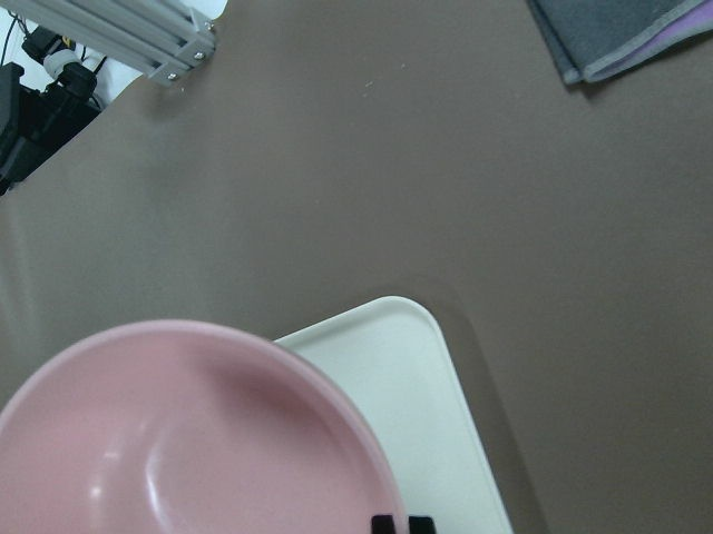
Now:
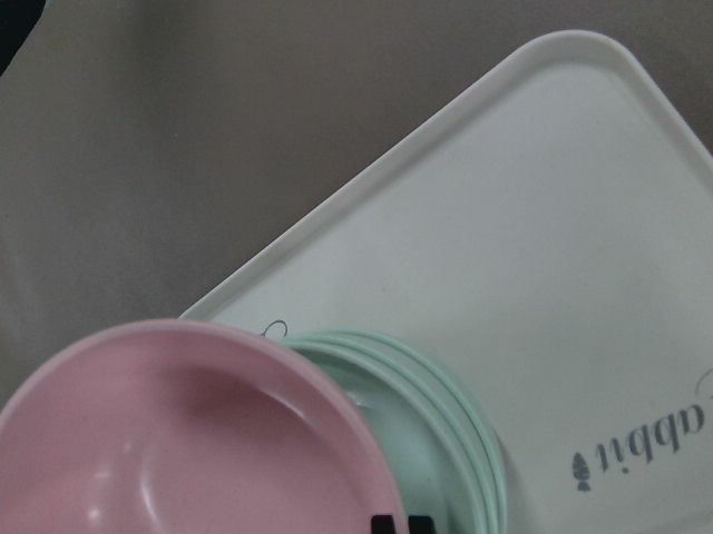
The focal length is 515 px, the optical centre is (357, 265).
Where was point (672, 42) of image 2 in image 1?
[470, 324]
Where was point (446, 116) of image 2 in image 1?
[331, 321]
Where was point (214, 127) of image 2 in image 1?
[189, 264]
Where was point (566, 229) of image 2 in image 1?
[388, 422]
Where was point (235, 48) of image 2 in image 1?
[213, 213]
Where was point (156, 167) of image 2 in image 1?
[145, 276]
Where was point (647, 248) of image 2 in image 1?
[430, 451]
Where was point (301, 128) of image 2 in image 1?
[245, 288]
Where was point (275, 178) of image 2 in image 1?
[222, 316]
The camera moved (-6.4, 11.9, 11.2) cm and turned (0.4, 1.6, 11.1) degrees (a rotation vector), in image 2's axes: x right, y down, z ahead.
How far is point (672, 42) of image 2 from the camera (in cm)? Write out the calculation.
In image 1: (470, 324)
Lens distortion: small
Corrected for the turn = (470, 324) rotated by (-0.4, -1.6, -11.1) degrees = (465, 306)
Disparity in y = 306 - 42 = 264 px
Pixels from centre = 306 - 265 = 41 px
Depth = (focal length * move down - pixels from centre * move ahead) / disparity = (515 * 11.9 - 41 * 11.2) / 264 = (6128.5 - 459.2) / 264 = 5669.3 / 264 = 21.5 cm
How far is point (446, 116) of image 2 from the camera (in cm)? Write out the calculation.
In image 1: (331, 321)
Lens distortion: small
Corrected for the turn = (331, 321) rotated by (-0.4, -1.6, -11.1) degrees = (328, 330)
Disparity in y = 330 - 116 = 214 px
Pixels from centre = 330 - 265 = 65 px
Depth = (focal length * move down - pixels from centre * move ahead) / disparity = (515 * 11.9 - 65 * 11.2) / 214 = (6128.5 - 728) / 214 = 5400.5 / 214 = 25.2 cm
